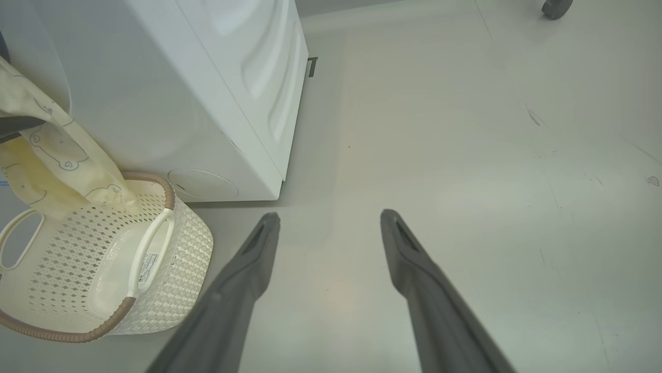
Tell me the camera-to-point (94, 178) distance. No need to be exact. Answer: approximately 14 inches
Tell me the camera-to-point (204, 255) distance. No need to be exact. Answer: approximately 16 inches
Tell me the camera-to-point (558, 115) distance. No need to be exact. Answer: approximately 19 inches
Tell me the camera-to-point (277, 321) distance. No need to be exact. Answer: approximately 15 inches
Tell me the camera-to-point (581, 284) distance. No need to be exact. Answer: approximately 13 inches
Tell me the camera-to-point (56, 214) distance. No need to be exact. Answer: approximately 17 inches
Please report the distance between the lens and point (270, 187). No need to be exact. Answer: approximately 17 inches
